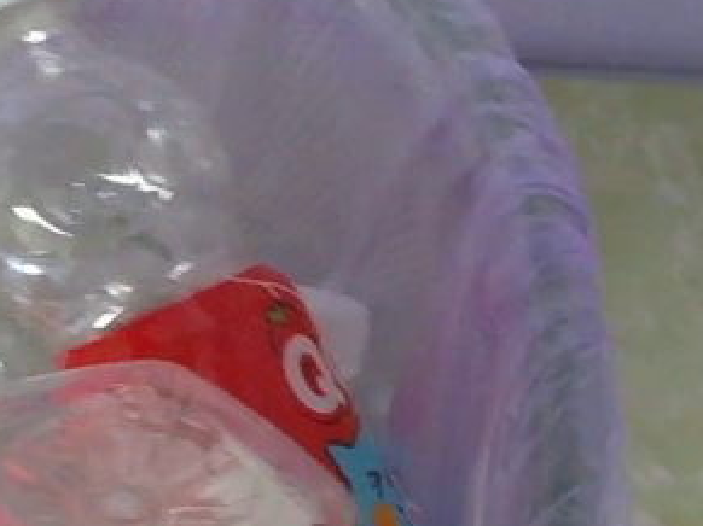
the spot at pixel (523, 177) observed depth (meters): 0.12
the spot at pixel (593, 491) depth from viewpoint (meters): 0.10
viewer distance to the spot at pixel (206, 102) (meters): 0.21
lens-to-spot at pixel (431, 73) distance (meters): 0.14
depth of the spot at pixel (85, 189) (meters): 0.19
d_depth(the spot at pixel (327, 32), the spot at pixel (121, 517)) (meters): 0.04
Distance (the spot at pixel (523, 177), the spot at pixel (593, 491)) (meters): 0.04
